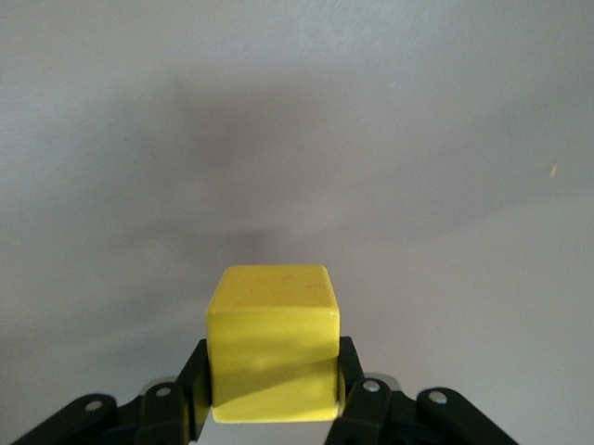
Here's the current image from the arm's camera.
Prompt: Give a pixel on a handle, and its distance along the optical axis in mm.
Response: Not in frame.

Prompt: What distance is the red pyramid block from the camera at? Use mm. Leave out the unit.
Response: Red pyramid block not visible.

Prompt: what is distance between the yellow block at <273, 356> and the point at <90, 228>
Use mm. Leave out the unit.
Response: 187

